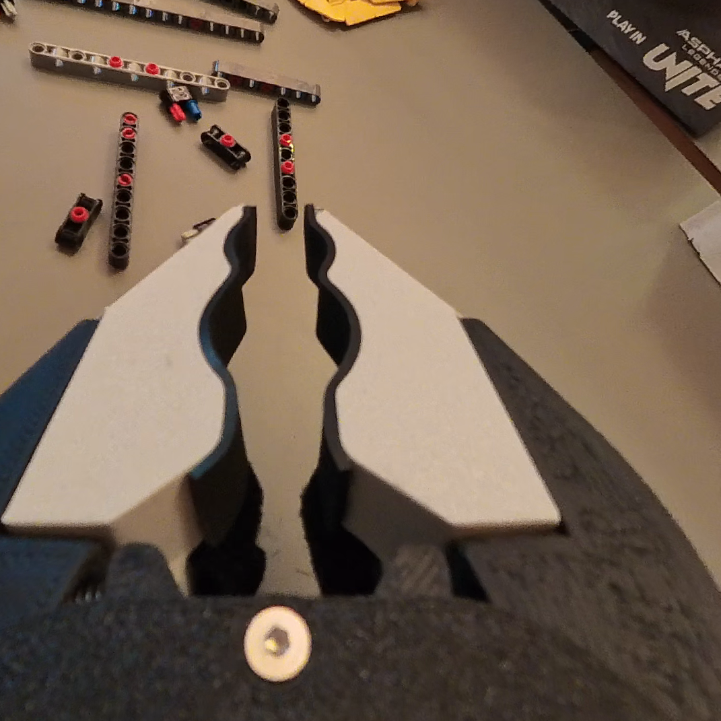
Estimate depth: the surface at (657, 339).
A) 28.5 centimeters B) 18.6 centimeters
A)

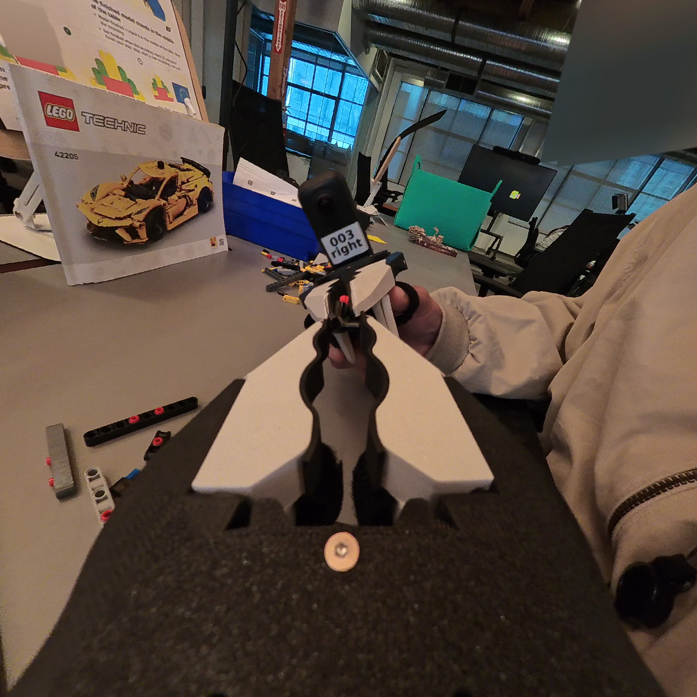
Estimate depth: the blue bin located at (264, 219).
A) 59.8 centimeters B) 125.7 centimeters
A)

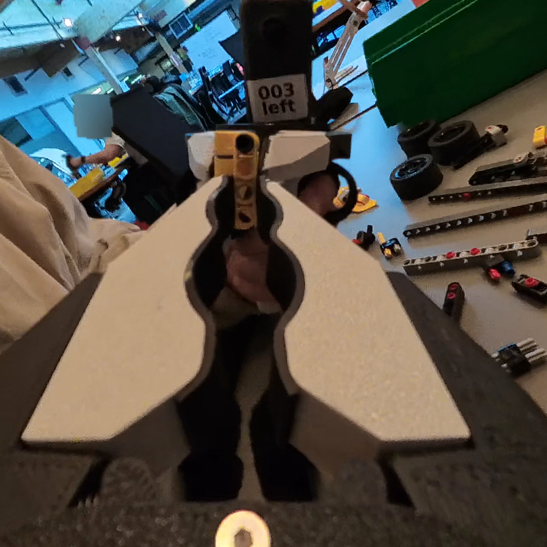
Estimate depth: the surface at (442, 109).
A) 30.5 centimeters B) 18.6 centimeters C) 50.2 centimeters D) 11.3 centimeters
C)

